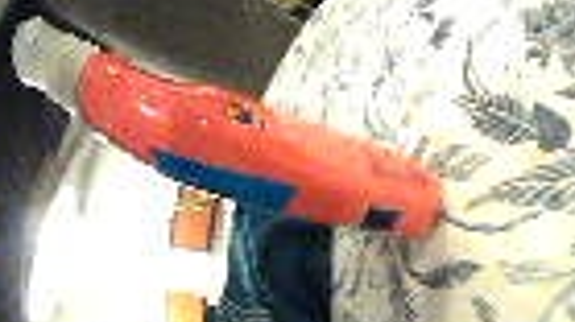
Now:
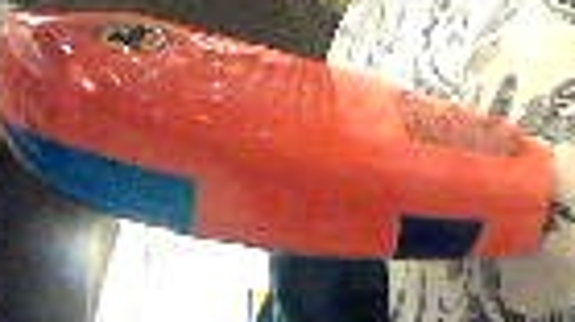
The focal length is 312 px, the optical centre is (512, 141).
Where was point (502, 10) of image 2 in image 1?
[426, 88]
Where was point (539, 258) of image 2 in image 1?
[429, 238]
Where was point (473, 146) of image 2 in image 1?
[402, 176]
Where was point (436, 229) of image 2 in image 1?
[380, 212]
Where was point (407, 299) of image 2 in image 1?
[347, 274]
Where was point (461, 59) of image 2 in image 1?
[397, 115]
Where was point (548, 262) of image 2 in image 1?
[433, 240]
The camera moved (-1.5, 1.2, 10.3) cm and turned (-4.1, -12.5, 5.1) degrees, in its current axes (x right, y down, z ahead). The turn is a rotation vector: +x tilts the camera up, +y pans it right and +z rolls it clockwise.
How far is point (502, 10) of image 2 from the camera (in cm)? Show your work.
Same point in image 1: (426, 88)
Lens distortion: too large to triangulate
Estimated depth ~ 16.1 cm
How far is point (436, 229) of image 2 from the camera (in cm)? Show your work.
Same point in image 1: (380, 212)
Lens distortion: too large to triangulate
Estimated depth ~ 6.8 cm
